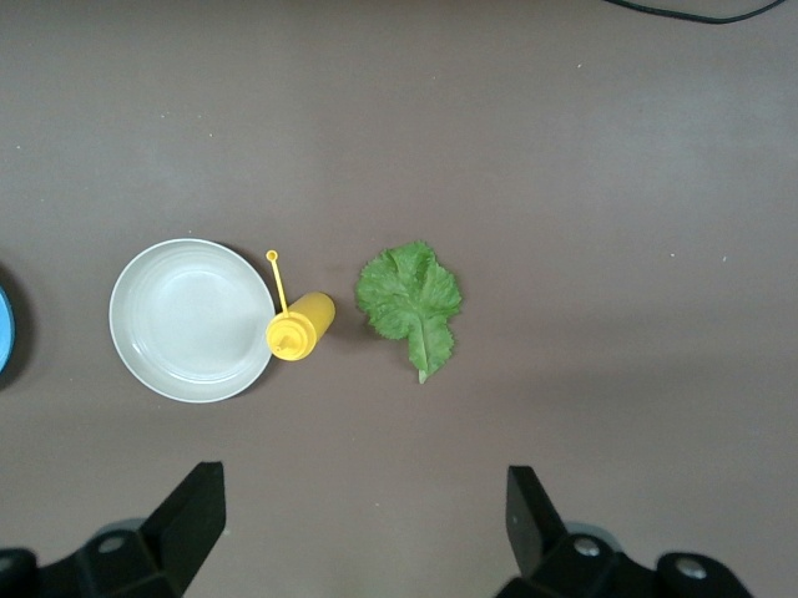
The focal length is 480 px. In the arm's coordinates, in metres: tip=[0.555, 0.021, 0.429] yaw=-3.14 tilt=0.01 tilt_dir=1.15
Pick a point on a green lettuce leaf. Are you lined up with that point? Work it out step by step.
Green lettuce leaf: pixel (408, 295)
Where the gripper would land: (391, 308)
Gap right in the image ≈ 0.020 m
Gap up in the image ≈ 0.014 m
Image right, in the arm's axes = (cos(yaw), sin(yaw)) = (cos(-3.14), sin(-3.14)) = (-1.000, -0.002)
Image up, in the arm's axes = (-sin(yaw), cos(yaw)) = (0.002, -1.000)
Move = gap right × image right + gap up × image up = 0.020 × (-1.000, -0.002) + 0.014 × (0.002, -1.000) = (-0.020, -0.014) m
Goal = tip + move = (0.555, 0.021) + (-0.020, -0.014) = (0.535, 0.007) m
Length of the move = √((-0.020)² + (-0.014)²) = 0.024 m
Lined up (within 0.02 m)? 0.024 ≥ 0.02, so no
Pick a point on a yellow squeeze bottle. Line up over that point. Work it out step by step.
Yellow squeeze bottle: pixel (294, 330)
Where the gripper would land: (391, 308)
Gap right in the image ≈ -0.085 m
Gap up in the image ≈ -0.001 m
Image right, in the arm's axes = (cos(yaw), sin(yaw)) = (cos(-3.14), sin(-3.14)) = (-1.000, -0.002)
Image up, in the arm's axes = (-sin(yaw), cos(yaw)) = (0.002, -1.000)
Move = gap right × image right + gap up × image up = -0.085 × (-1.000, -0.002) + (-0.001) × (0.002, -1.000) = (0.085, 0.001) m
Goal = tip + move = (0.555, 0.021) + (0.085, 0.001) = (0.640, 0.022) m
Length of the move = √(0.085² + 0.001²) = 0.085 m
Lined up already (within 0.02 m)? 0.085 ≥ 0.02, so no
